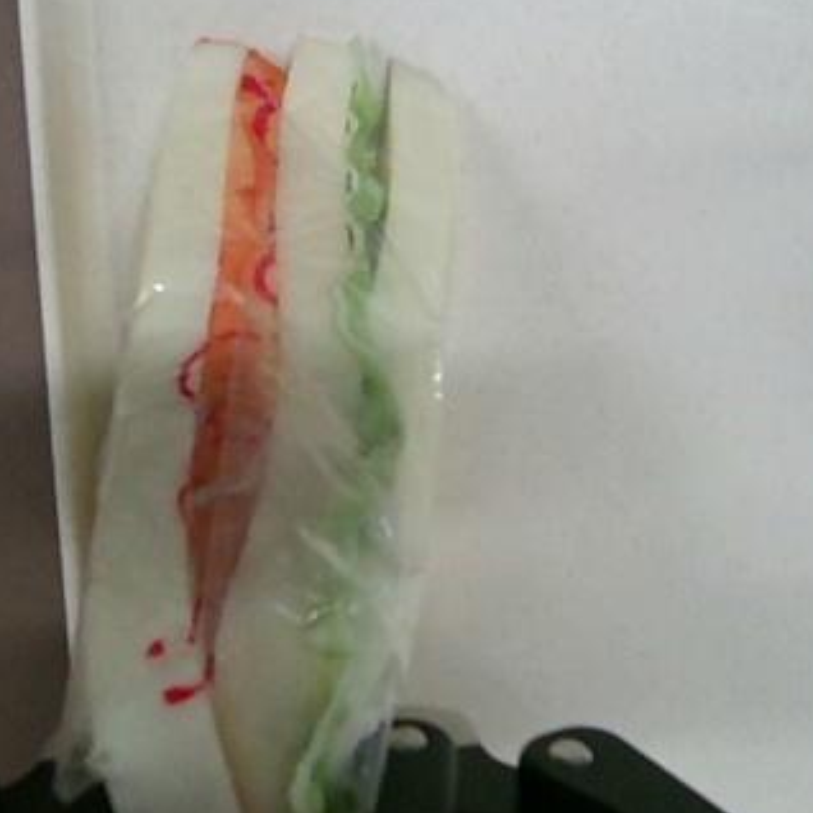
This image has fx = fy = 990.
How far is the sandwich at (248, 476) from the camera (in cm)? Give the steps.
Actual size ~ 4.3 cm
Edges: (99, 457), (434, 500)
Size in pixels = sqrt((434 - 99)**2 + (500 - 457)**2) = 338 px
Depth = focal length * actual size / size in pixels = 990 * 4.3 / 338 = 12.6 cm
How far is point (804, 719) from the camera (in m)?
0.207
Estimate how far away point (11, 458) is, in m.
0.207
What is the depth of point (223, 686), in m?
0.107
